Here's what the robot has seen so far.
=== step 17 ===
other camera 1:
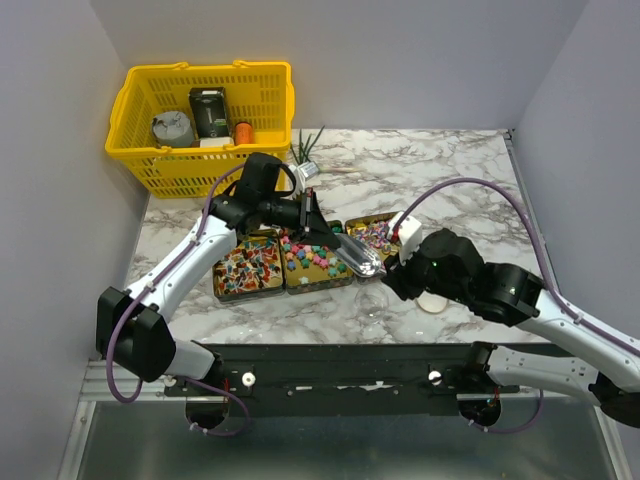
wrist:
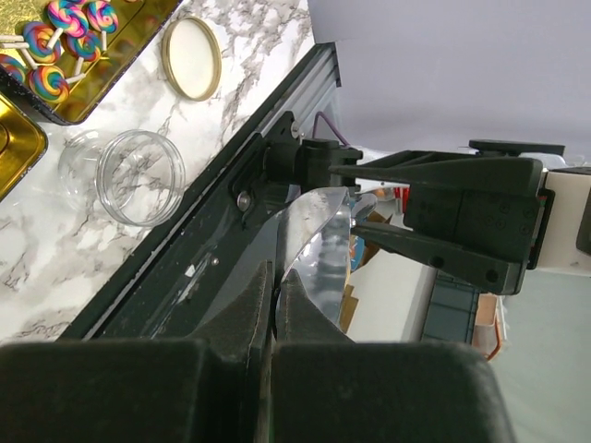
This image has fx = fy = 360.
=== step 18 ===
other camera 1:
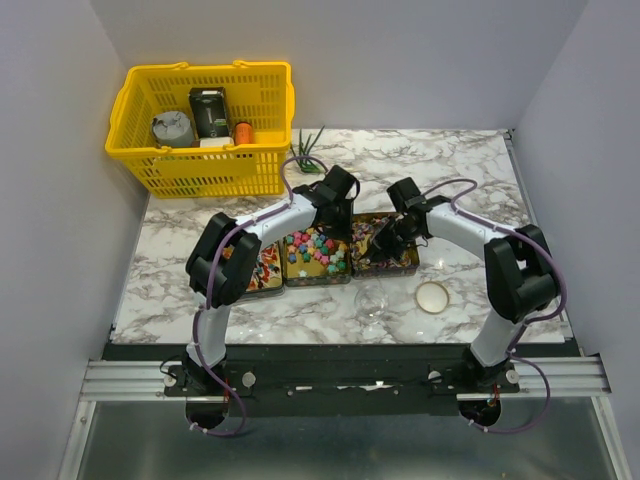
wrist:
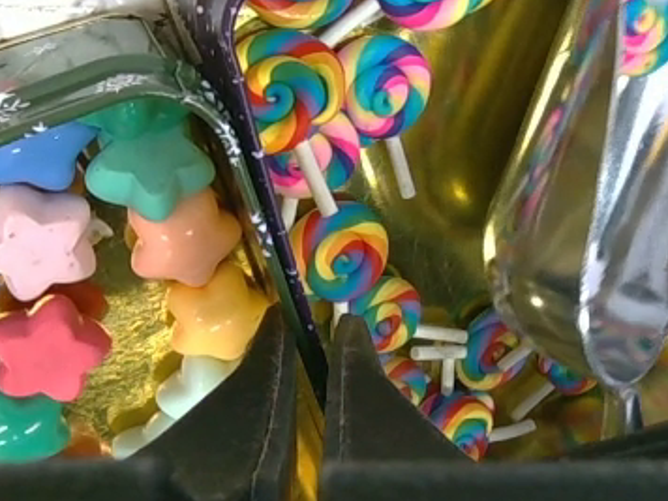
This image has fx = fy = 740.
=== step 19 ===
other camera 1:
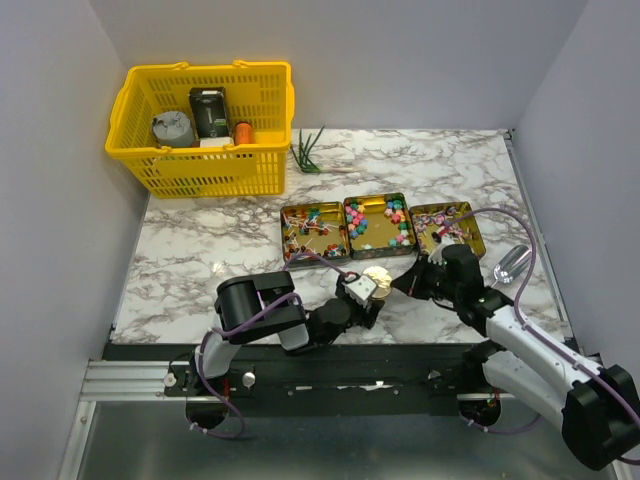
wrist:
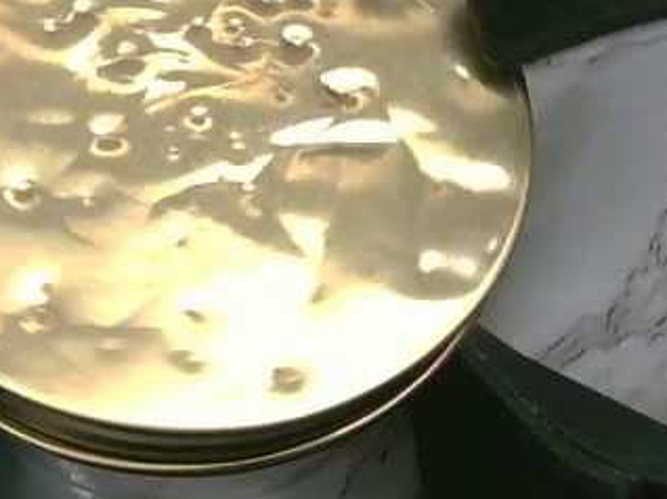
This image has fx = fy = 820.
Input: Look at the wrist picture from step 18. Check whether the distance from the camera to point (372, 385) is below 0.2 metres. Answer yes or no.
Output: Yes.
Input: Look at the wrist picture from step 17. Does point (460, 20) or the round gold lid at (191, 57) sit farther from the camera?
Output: point (460, 20)
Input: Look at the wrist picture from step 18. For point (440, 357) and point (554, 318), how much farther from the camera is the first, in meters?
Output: 0.043
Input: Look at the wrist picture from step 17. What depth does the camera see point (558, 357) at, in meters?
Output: 2.353
